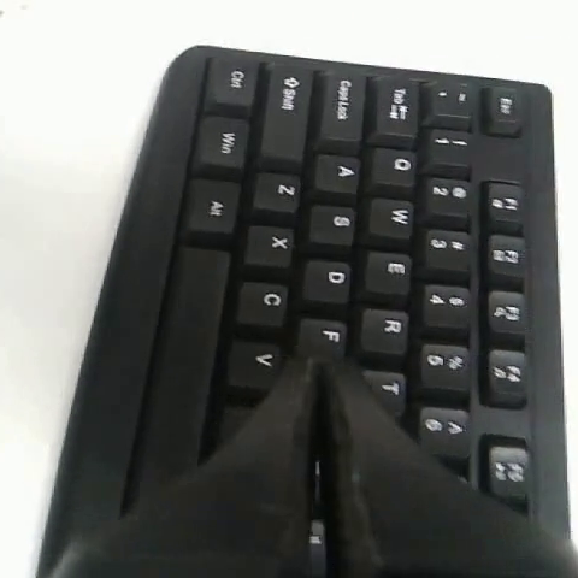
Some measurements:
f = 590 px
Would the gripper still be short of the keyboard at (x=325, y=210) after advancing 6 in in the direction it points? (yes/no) No
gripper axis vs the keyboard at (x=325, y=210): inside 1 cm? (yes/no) No
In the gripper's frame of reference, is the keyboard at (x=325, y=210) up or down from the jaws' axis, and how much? Up: 0.9 in
